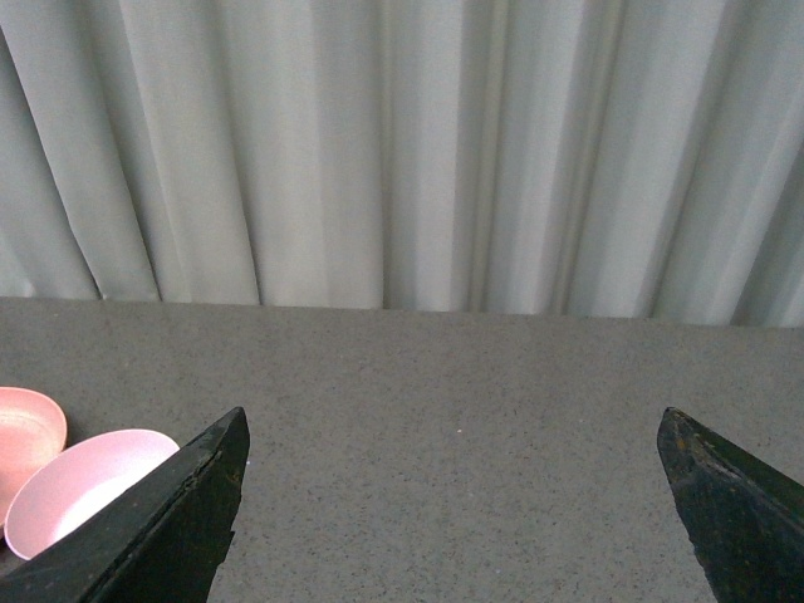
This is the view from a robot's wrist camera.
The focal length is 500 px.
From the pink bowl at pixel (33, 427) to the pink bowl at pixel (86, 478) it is 12.7 cm.
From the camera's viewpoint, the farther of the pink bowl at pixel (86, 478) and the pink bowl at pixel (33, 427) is the pink bowl at pixel (33, 427).
